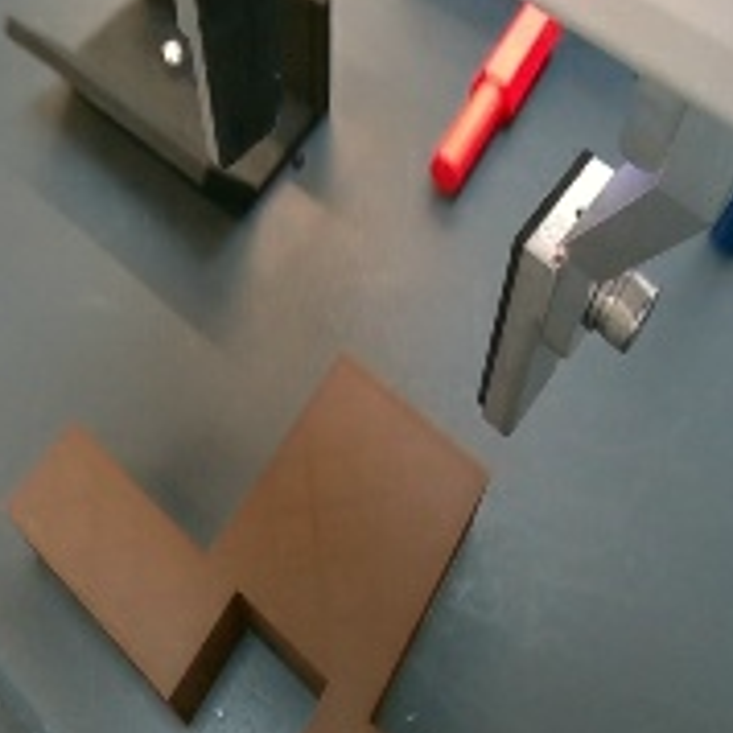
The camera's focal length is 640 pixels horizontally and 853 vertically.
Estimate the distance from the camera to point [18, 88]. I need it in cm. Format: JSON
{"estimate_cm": 31.4}
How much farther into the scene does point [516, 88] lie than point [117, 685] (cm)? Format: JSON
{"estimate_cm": 10.2}
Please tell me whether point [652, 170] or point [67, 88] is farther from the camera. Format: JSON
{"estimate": "point [67, 88]"}
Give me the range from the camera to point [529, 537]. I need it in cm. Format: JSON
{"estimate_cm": 23.3}
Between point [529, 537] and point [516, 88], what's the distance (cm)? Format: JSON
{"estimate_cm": 16.2}
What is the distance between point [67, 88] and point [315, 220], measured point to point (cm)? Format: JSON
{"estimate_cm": 14.1}
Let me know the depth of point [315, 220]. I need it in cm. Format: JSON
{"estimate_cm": 28.8}
